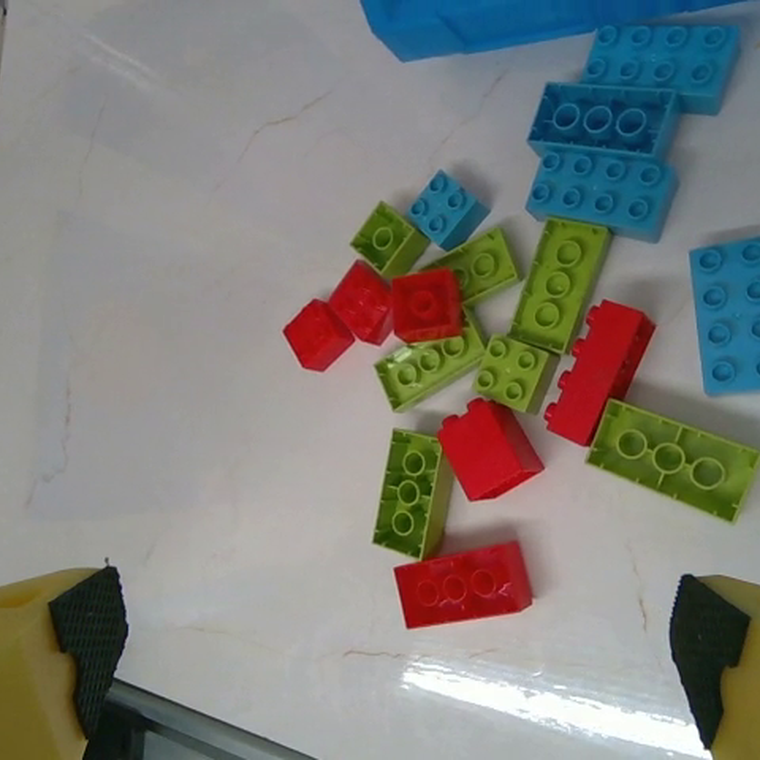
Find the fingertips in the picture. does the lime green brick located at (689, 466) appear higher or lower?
higher
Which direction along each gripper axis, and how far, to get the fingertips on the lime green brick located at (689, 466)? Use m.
0.123 right / 0.076 down / 0.148 forward
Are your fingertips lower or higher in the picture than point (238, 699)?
higher
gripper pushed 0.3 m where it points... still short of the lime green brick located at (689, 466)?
no
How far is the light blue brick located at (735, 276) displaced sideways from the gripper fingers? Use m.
0.142 right
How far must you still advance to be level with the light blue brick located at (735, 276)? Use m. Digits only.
0.183
